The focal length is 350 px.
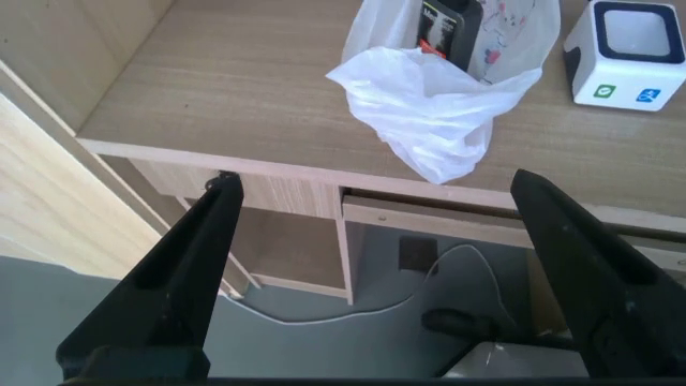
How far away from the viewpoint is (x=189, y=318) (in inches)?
3.45

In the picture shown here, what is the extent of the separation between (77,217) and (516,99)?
0.684 metres

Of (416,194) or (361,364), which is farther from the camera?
(361,364)

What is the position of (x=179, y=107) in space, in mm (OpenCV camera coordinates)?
(-201, -111, 429)

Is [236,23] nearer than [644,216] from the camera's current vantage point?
No

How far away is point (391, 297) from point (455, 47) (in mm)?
744

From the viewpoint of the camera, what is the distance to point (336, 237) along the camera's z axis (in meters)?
0.941

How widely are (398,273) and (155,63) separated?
785 mm

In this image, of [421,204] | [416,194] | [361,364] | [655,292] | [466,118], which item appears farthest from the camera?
[361,364]

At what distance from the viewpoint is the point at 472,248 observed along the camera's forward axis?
41.12 inches

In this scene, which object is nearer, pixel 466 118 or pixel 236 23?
pixel 466 118

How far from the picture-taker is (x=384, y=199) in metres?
0.468

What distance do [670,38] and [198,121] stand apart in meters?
0.525

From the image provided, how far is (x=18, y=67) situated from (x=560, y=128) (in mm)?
563

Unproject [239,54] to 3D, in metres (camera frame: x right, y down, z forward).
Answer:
(-0.141, -0.196, 0.475)

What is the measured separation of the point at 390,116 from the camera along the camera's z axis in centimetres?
32.9

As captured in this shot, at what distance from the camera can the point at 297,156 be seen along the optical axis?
0.384 meters

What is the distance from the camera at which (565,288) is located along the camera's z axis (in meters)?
0.097

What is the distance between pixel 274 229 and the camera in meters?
0.958

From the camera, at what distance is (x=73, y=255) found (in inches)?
32.32

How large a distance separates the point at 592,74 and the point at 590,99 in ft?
0.102

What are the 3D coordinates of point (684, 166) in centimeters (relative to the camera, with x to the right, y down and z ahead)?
(34.8, -3.2, 35.4)

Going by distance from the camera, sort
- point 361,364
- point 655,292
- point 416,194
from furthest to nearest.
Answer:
1. point 361,364
2. point 416,194
3. point 655,292
